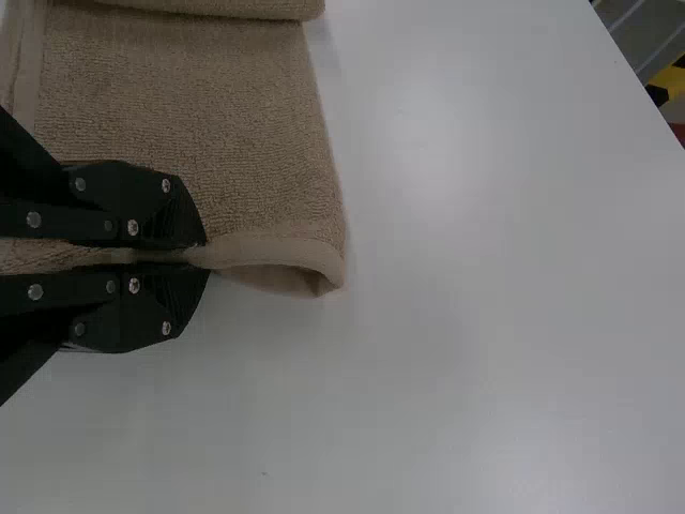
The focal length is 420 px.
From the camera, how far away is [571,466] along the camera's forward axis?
8.42 inches

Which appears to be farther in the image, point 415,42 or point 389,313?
point 415,42

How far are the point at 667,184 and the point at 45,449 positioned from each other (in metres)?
0.455

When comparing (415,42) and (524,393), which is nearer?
(524,393)

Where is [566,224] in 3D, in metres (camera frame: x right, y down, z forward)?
(0.155, -0.021, 0.296)

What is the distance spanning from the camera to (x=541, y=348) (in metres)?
0.242

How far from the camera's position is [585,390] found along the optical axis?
9.36 inches

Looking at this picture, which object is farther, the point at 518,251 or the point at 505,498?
the point at 518,251

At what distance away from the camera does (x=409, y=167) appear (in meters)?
0.278

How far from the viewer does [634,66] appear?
1.940 m

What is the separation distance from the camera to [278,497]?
0.175 metres

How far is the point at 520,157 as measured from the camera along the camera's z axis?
0.315m

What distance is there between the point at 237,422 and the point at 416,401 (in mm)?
85

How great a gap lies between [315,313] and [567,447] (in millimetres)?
149

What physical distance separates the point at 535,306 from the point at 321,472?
15.8cm

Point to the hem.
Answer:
(294, 257)

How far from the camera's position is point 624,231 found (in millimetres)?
310

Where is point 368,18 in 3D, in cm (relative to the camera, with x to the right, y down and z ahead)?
(1.7, -19.2, 34.1)
